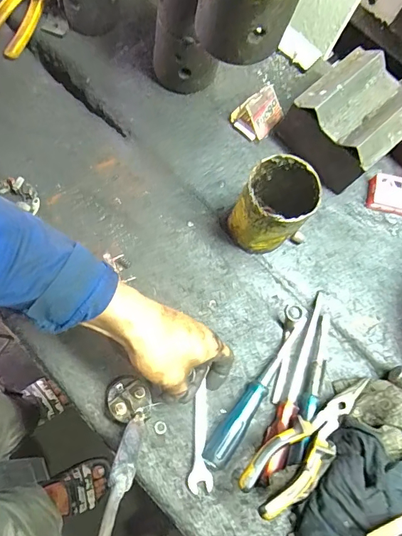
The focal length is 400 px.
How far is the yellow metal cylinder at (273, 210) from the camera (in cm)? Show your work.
Edge pixels: (308, 164), (235, 243)
Actual size across the line of sight ≈ 12.6 cm
Size in pixels = sqrt((308 - 235)^2 + (243 - 164)^2) = 108 px
Depth = focal length * actual size / size in pixels = 400 * 12.6 / 108 = 46.7 cm
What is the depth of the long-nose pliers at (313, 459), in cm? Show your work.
Edge pixels: (238, 483), (369, 381)
Actual size across the line of sight ≈ 17.4 cm
Size in pixels = sqrt((369 - 238)^2 + (483 - 381)^2) = 166 px
Depth = focal length * actual size / size in pixels = 400 * 17.4 / 166 = 41.9 cm
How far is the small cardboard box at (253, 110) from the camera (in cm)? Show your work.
Edge pixels: (232, 126), (275, 90)
Actual size across the line of sight ≈ 7.5 cm
Size in pixels = sqrt((275 - 232)^2 + (126 - 90)^2) = 56 px
Depth = focal length * actual size / size in pixels = 400 * 7.5 / 56 = 53.6 cm
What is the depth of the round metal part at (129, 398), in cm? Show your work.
Edge pixels: (125, 376), (125, 425)
Actual size across the line of sight ≈ 5.5 cm
Size in pixels = 425 - 376 = 49 px
Depth = focal length * actual size / size in pixels = 400 * 5.5 / 49 = 44.9 cm
